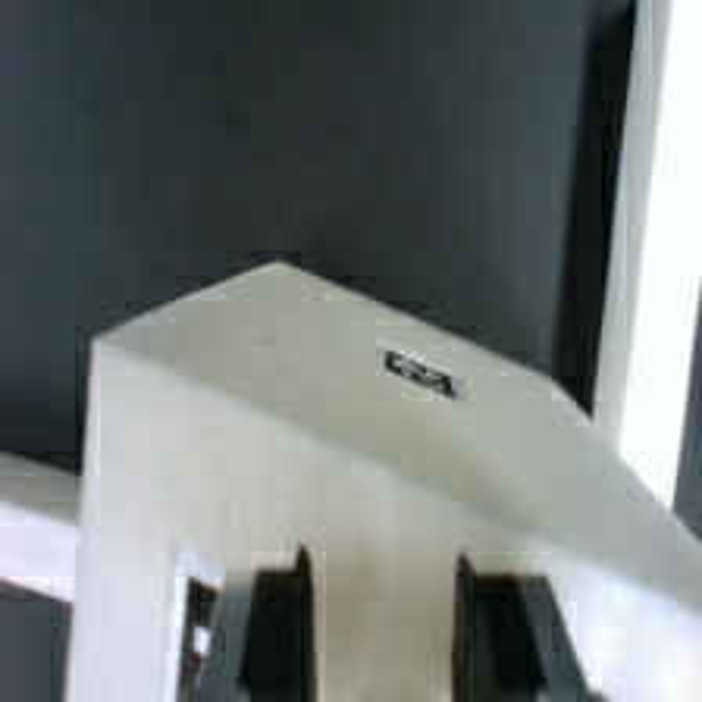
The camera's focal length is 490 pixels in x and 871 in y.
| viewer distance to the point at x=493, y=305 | 21 cm |
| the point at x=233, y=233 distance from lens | 22 cm |
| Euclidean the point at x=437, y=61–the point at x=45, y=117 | 18 cm |
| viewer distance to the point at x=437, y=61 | 21 cm |
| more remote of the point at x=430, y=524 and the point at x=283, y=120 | The point at x=283, y=120 |
